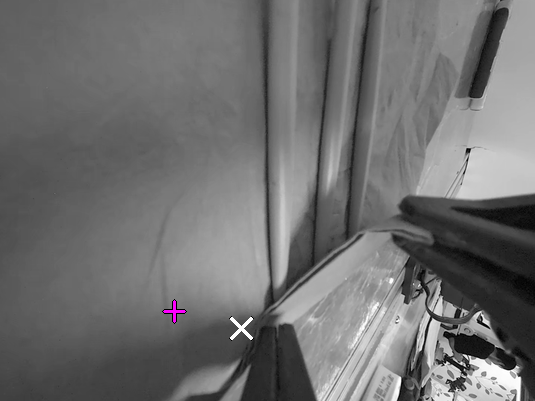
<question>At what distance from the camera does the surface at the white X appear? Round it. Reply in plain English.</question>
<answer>Its depth is about 3 inches.</answer>
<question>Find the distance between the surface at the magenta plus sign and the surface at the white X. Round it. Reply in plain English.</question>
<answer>I get 1 inch.</answer>
